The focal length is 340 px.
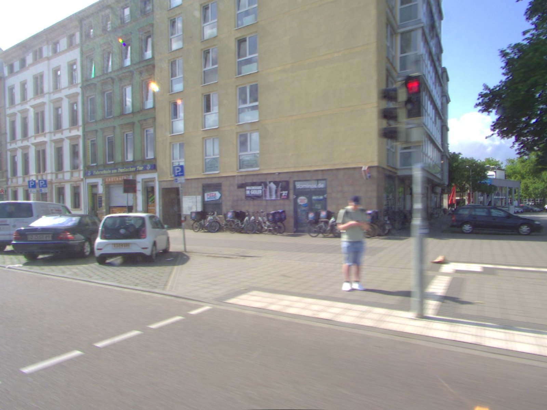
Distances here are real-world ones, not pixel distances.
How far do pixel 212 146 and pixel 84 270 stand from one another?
43.7 ft

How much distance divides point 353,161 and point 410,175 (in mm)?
4971

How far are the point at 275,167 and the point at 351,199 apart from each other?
4.75 m

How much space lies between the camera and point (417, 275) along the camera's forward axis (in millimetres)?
7847

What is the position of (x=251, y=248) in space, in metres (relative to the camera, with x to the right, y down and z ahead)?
(-0.89, 1.68, 13.41)

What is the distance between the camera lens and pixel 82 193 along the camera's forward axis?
29.4 m

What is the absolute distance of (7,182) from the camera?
37.0m

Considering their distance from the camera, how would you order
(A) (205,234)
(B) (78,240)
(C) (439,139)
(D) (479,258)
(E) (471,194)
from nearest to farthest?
1. (D) (479,258)
2. (B) (78,240)
3. (A) (205,234)
4. (C) (439,139)
5. (E) (471,194)

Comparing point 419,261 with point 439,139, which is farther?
point 439,139

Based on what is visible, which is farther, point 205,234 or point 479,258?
point 205,234

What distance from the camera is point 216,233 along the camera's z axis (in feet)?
65.5

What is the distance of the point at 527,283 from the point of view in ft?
22.7

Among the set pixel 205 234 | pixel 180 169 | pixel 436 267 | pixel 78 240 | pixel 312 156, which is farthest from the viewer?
pixel 180 169

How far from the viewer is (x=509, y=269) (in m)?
8.21

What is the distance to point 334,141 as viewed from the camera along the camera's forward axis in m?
17.0

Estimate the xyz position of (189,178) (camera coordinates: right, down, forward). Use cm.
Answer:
(-555, -167, 2244)

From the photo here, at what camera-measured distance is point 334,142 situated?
17.0 metres

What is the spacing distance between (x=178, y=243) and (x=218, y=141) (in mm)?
7717

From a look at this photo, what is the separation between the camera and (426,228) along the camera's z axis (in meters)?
21.9

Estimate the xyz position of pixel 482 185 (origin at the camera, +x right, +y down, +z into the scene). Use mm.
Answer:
(40272, -3614, 63504)

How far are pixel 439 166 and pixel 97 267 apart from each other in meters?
32.7

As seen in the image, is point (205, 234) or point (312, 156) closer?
point (312, 156)

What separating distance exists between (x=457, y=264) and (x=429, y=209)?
29897 mm
